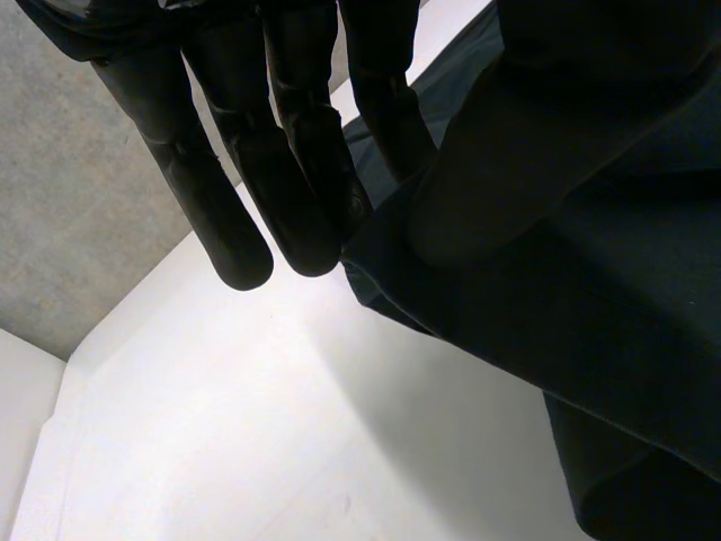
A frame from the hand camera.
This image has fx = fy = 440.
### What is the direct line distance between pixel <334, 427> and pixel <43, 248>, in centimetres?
58.5 centimetres

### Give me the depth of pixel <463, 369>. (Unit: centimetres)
21.6 centimetres

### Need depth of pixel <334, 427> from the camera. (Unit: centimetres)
24.1 centimetres

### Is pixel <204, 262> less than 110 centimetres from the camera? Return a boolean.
True

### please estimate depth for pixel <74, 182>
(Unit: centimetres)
60.2 centimetres

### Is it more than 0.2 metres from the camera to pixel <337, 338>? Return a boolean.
True

